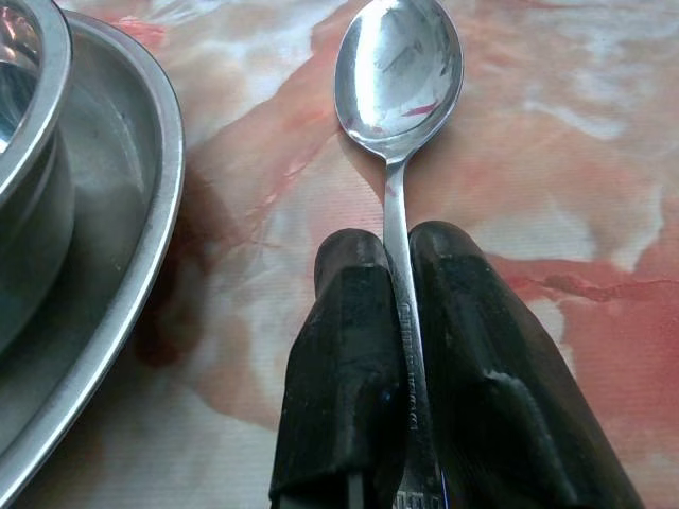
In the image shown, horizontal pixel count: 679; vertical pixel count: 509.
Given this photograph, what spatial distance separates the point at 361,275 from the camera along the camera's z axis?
0.246 ft

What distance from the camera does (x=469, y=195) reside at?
11.2 cm

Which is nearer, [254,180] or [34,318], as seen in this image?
[34,318]

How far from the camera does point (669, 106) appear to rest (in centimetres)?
12.3

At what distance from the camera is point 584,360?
0.091 m

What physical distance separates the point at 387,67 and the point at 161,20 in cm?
11.8

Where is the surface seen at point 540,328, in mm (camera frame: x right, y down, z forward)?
(30, 11, 63)

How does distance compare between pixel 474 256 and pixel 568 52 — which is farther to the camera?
pixel 568 52

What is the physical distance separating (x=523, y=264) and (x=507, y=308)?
0.050 metres

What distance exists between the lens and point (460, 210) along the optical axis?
11.1 centimetres

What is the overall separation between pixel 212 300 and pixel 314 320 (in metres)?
0.044

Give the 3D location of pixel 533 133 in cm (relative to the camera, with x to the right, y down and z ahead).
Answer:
(6.1, -3.7, 13.2)

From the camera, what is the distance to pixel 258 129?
5.52 inches

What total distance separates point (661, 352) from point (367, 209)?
0.072 meters

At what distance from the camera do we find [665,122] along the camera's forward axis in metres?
0.121

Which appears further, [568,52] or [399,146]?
[568,52]

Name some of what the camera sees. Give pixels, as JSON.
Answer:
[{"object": "steel plate", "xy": [117, 276]}]

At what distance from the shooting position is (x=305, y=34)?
0.159 meters
